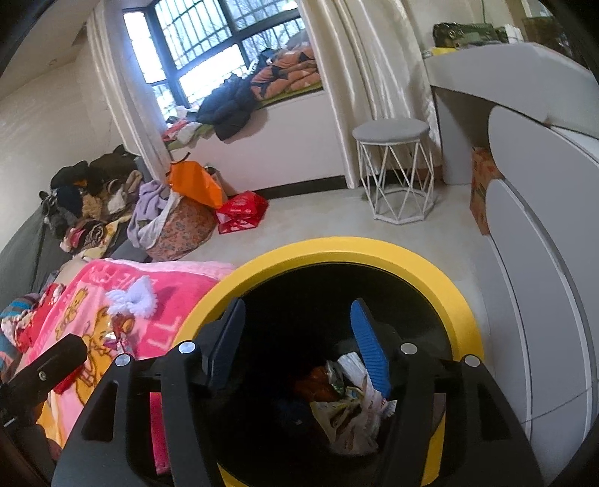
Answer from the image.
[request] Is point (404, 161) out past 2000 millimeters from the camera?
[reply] No.
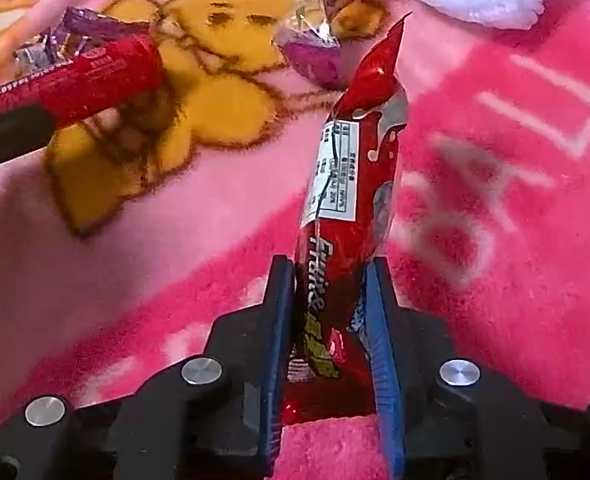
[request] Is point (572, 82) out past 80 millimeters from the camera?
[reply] Yes.
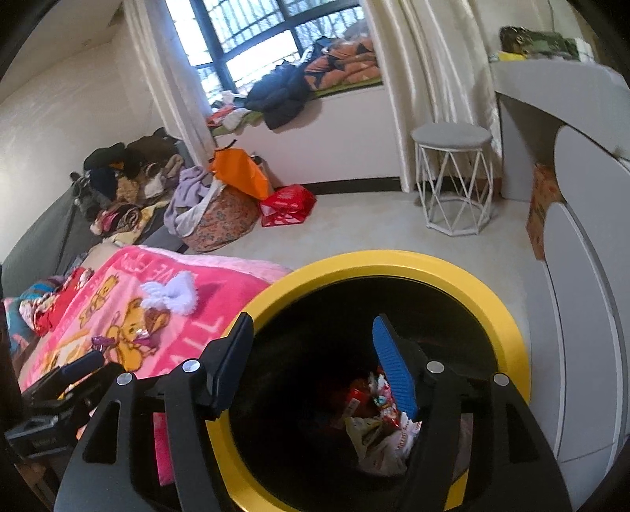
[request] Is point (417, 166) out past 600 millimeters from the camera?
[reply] Yes.
